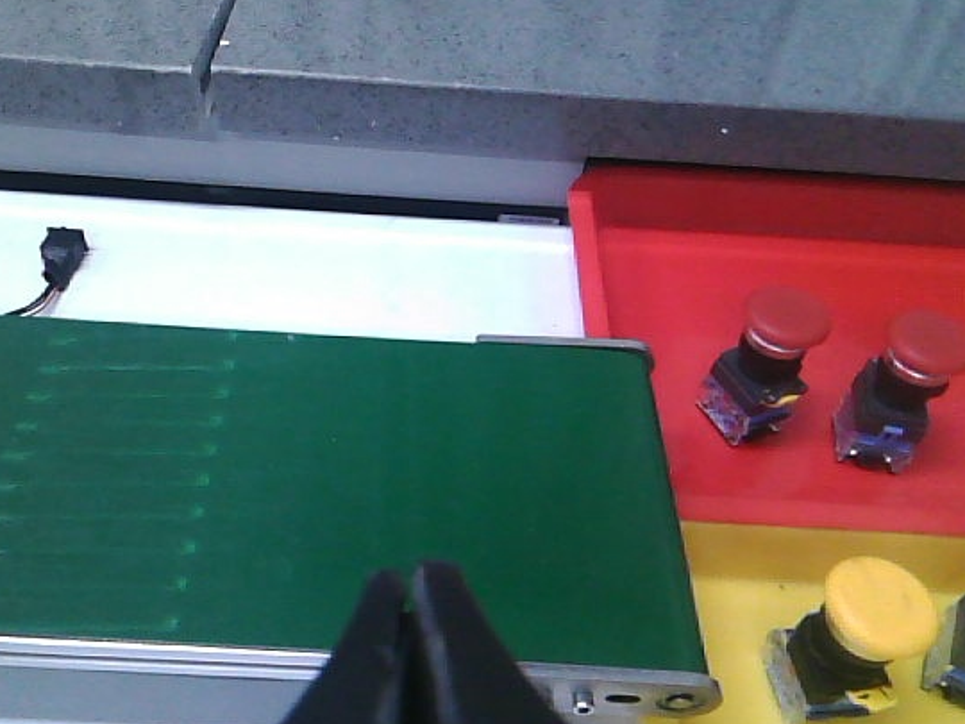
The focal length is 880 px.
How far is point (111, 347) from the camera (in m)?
0.379
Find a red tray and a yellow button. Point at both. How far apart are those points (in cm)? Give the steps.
Red tray: pixel (672, 242), depth ≈ 54.4 cm
Yellow button: pixel (880, 608), depth ≈ 30.3 cm
Difference in the image plane ≈ 16.7 cm
Depth difference = 54.4 - 30.3 = 24.1 cm
Straight-line distance = √(difference in the image plane² + depth difference²) = √(16.7² + 24.1²) = 29.3 cm
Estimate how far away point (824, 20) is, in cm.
54.5
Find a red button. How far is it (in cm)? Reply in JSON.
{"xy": [935, 345], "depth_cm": 38.5}
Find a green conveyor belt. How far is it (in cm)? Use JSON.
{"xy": [49, 478], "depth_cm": 33.6}
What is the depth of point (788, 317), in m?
0.395
